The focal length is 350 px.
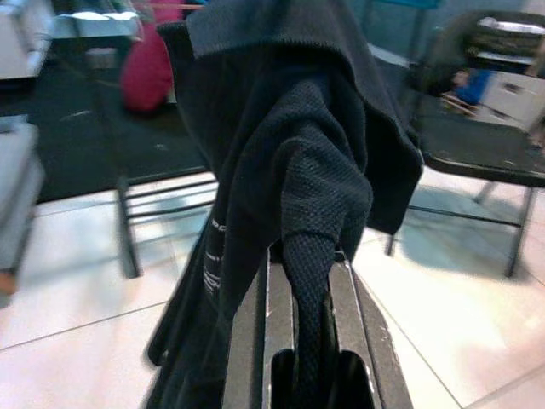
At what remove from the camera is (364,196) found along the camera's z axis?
9.9 cm

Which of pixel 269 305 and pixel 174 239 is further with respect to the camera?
pixel 174 239

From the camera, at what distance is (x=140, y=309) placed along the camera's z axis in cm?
91.5

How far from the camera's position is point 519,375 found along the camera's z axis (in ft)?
2.888

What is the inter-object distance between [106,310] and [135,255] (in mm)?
184

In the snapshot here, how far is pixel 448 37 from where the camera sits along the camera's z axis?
3.382 ft

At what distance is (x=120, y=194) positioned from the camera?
1052mm

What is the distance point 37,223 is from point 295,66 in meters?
1.241

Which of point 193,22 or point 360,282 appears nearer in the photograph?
point 360,282

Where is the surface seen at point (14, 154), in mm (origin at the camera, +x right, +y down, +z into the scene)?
(-672, -125, 876)

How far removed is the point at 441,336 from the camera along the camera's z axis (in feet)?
3.132

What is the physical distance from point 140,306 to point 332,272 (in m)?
0.959

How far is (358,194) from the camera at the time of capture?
96 mm

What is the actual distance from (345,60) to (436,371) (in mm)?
966

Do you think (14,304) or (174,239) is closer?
(14,304)

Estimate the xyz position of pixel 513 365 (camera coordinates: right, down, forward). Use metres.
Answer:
(0.620, 0.423, 0.899)

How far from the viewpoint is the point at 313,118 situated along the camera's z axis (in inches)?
4.17
